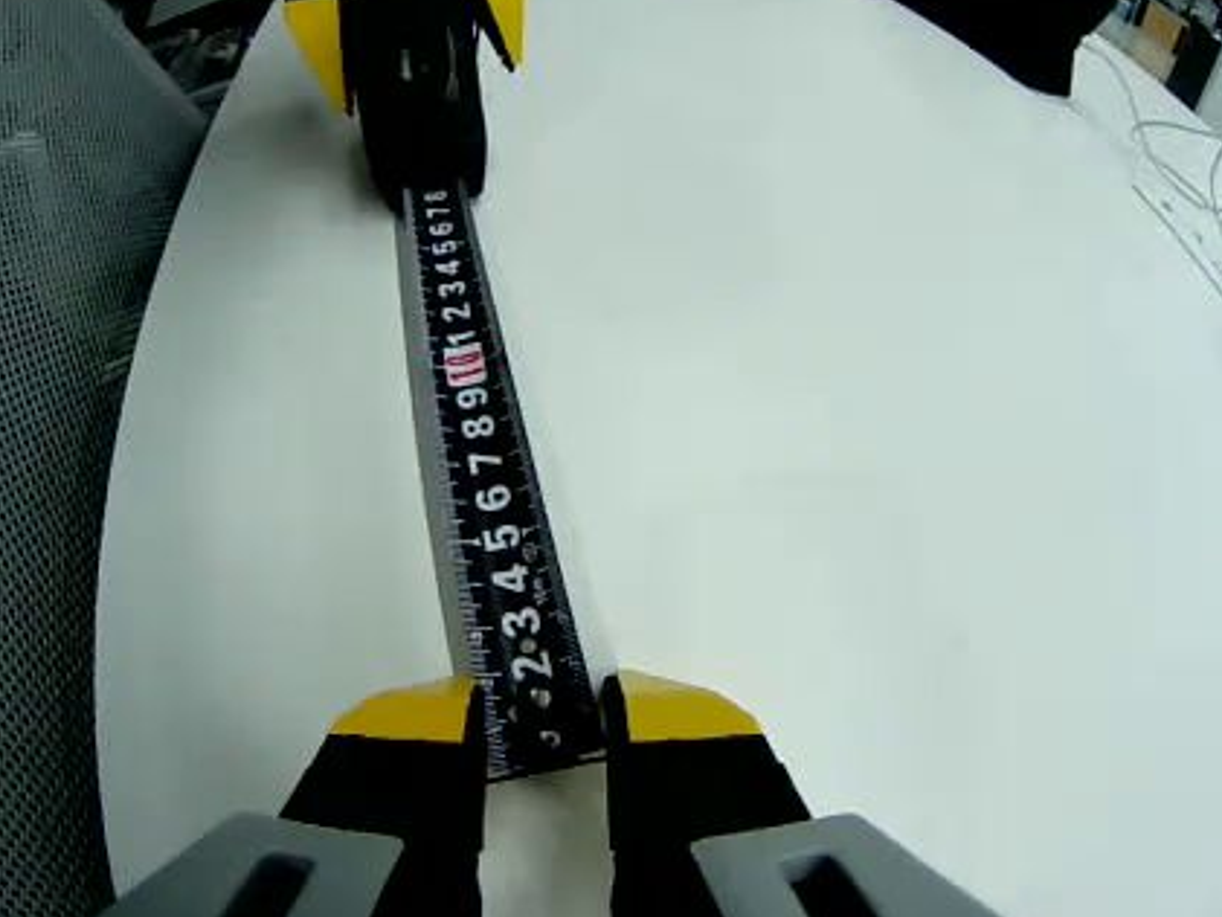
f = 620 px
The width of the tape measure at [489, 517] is 3 centimeters.
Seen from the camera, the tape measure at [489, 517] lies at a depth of 14 centimeters.
